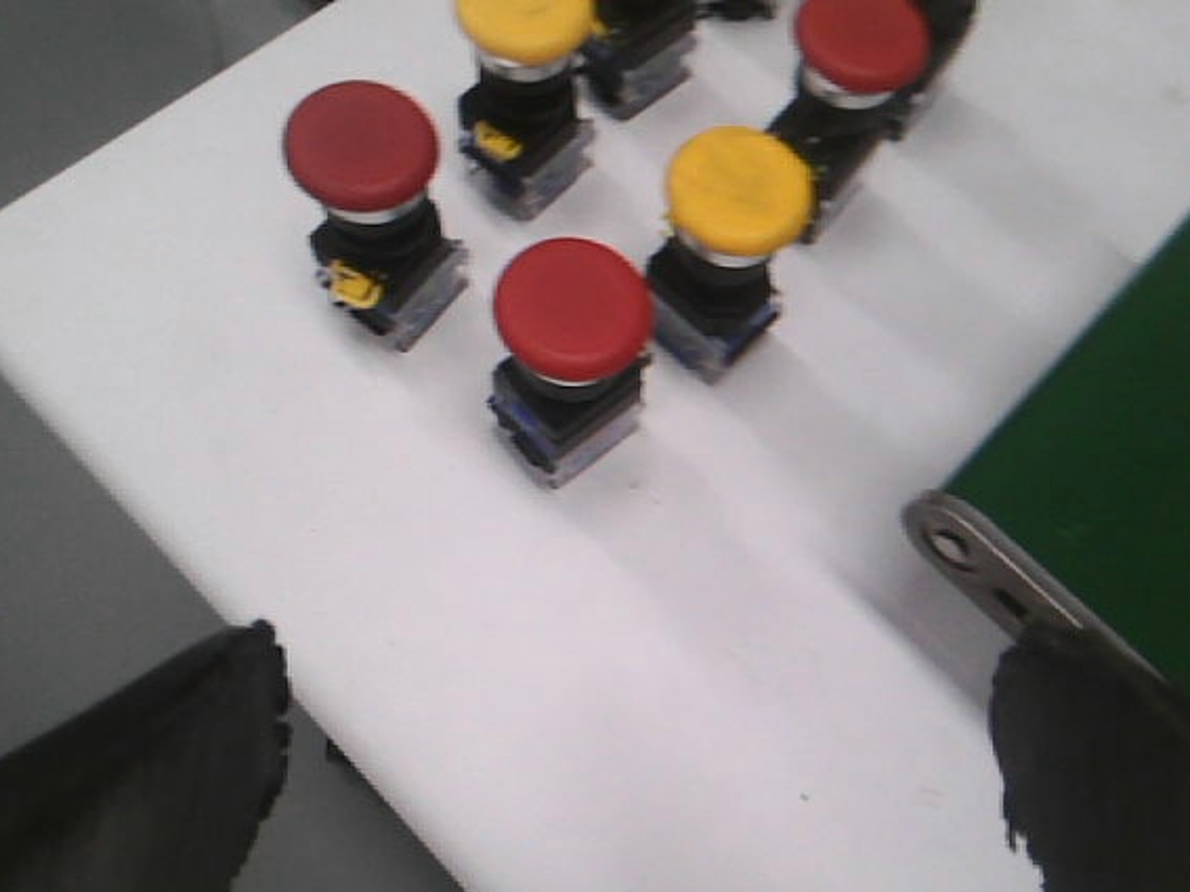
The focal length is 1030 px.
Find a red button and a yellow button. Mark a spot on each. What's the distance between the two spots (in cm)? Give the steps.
Red button: pixel (359, 141), depth ≈ 25.7 cm
Yellow button: pixel (737, 187), depth ≈ 26.3 cm
Gap across the image ≈ 9.4 cm
Depth gap = 26.3 − 25.7 = 0.6 cm
Straight-line distance = √(gap across the image² + depth gap²) = √(9.4² + 0.6²) = 9.4 cm
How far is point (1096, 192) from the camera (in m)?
0.367
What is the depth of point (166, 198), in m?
0.331
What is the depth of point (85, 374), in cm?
30.6
